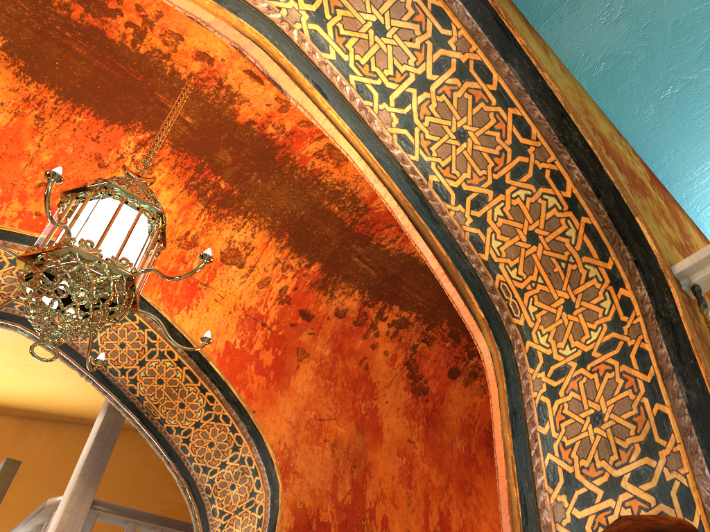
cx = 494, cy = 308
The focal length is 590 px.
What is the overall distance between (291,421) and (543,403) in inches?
100

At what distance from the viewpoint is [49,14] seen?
12.3 feet

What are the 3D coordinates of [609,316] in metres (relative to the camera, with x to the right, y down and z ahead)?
(0.58, 0.04, 3.03)

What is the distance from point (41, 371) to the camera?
10.0 meters

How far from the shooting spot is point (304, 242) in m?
5.12

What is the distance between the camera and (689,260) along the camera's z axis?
2871mm

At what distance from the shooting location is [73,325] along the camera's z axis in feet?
8.34

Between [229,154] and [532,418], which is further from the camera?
[229,154]

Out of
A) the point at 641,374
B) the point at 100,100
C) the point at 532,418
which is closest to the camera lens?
the point at 641,374

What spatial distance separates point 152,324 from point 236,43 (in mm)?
2282

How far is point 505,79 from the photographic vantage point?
10.1ft

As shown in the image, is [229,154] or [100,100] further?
[229,154]

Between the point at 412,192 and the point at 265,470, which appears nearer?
the point at 412,192

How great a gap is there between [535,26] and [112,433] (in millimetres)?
6241

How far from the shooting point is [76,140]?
408 centimetres

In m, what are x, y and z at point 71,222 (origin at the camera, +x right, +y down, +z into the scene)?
(-1.95, -0.39, 2.69)

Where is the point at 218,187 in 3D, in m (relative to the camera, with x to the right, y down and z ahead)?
(-2.21, -0.95, 4.64)

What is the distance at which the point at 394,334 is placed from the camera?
19.1 feet

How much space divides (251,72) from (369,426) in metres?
3.04

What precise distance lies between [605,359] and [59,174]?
2.47 metres

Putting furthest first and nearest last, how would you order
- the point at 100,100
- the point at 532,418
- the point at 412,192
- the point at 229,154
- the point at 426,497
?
the point at 426,497
the point at 229,154
the point at 100,100
the point at 412,192
the point at 532,418

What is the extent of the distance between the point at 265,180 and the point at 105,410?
3.81m

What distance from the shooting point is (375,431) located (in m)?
5.37
